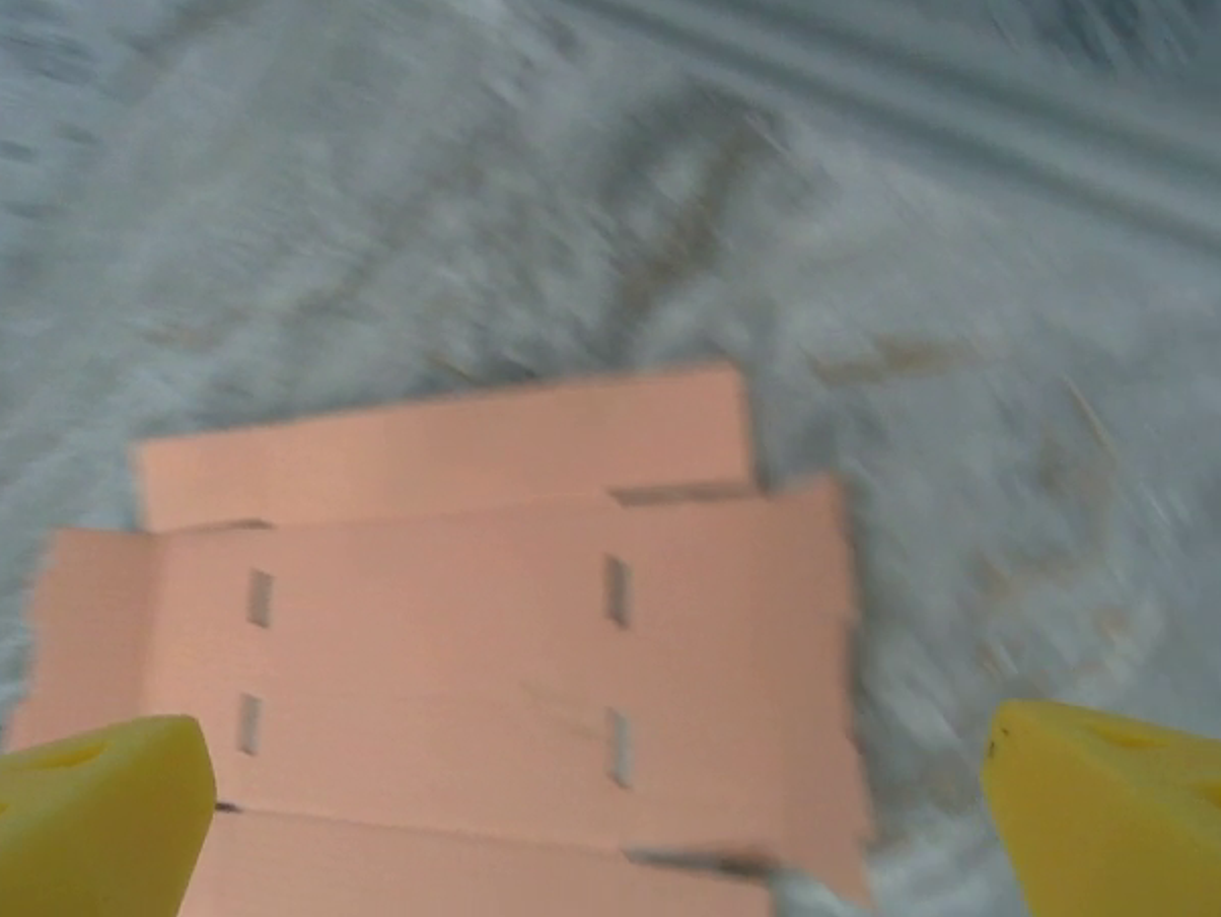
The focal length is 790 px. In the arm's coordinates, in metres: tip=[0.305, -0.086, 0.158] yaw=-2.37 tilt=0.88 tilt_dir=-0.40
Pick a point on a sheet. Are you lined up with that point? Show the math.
Sheet: at (465, 607)
Where the gripper would land if lowered straight down: (815, 737)
Offset right in the image ≈ -0.109 m
Offset up in the image ≈ 0.042 m
Image right, in the arm's axes = (cos(yaw), sin(yaw)) = (cos(-2.37), sin(-2.37)) = (-0.717, -0.697)
Image up, in the arm's axes = (-sin(yaw), cos(yaw)) = (0.697, -0.717)
Move = offset right * image right + offset up * image up = -0.109 * (-0.717, -0.697) + 0.042 * (0.697, -0.717) = (0.107, 0.046) m
Target = tip + move = (0.305, -0.086) + (0.107, 0.046) = (0.412, -0.040) m
Length of the move = sqrt(0.107^2 + 0.046^2) = 0.116 m
Lined up (within 0.02 m)? 0.116 >= 0.02, so no
